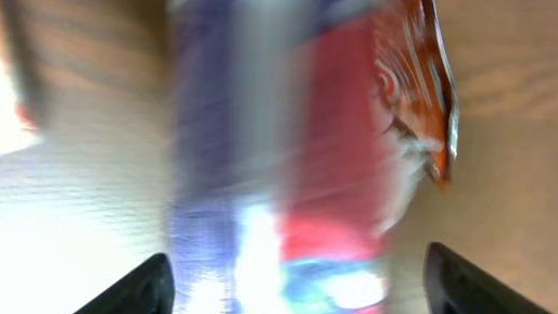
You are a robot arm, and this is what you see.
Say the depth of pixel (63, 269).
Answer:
17.6 centimetres.
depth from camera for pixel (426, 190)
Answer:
28.4 centimetres.
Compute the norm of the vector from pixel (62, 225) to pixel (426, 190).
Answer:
25.1 centimetres.
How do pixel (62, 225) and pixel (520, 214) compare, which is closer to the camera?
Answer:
Pixel (62, 225).
